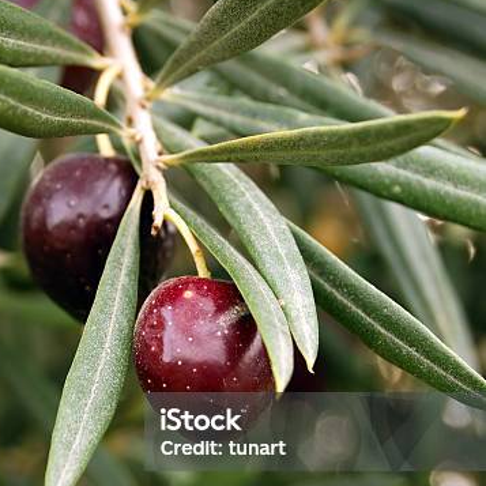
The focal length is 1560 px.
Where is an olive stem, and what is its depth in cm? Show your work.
Position in the image: (102, 104)
Edges: (102, 155), (110, 64)
Size in pixels = sqrt((110 - 102)^2 + (155 - 64)^2) = 91 px
Physical size ≈ 1.3 cm
Depth = focal length * physical size / size in pixels = 1560 * 1.3 / 91 = 22.3 cm
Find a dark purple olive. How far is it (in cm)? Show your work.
Position in the image: (85, 229)
Edges: (83, 154), (85, 320)
Size in pixels = sqrt((85 - 83)^2 + (320 - 154)^2) = 166 px
Physical size ≈ 2.2 cm
Depth = focal length * physical size / size in pixels = 1560 * 2.2 / 166 = 20.7 cm
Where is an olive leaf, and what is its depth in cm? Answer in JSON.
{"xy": [97, 364], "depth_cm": 18.1}
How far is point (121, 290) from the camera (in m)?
0.189
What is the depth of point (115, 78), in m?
0.226
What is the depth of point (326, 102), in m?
0.227
